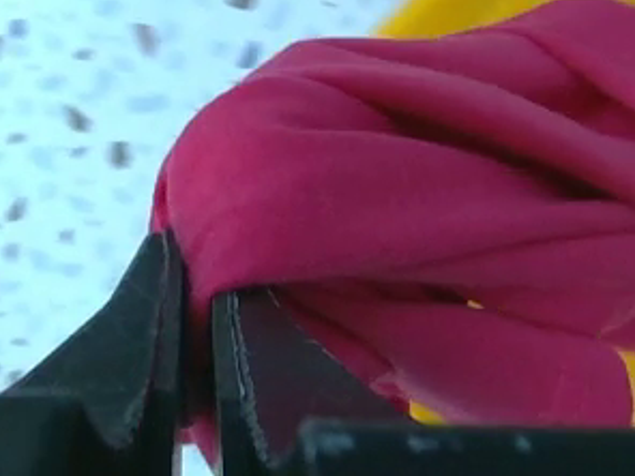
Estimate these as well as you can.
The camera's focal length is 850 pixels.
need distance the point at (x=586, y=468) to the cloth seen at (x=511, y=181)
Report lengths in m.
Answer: 0.121m.
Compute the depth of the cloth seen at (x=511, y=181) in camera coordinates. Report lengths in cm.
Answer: 15.2cm.
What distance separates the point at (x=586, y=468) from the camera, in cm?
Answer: 3.5cm.
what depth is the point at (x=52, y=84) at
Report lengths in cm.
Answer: 57.3cm.
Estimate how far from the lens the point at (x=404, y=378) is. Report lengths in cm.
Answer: 14.5cm.
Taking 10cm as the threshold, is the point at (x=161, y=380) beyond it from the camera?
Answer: Nope.
